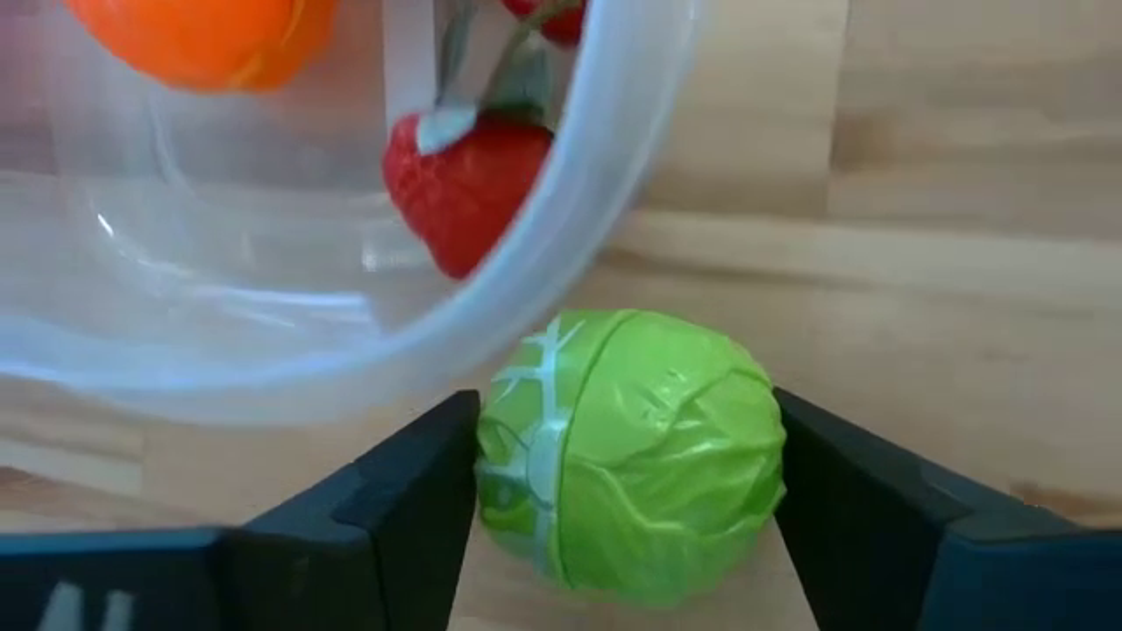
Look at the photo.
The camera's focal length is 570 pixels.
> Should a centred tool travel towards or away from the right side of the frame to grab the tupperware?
away from
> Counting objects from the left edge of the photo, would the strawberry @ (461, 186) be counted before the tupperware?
no
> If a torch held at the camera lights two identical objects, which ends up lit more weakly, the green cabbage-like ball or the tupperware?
the tupperware
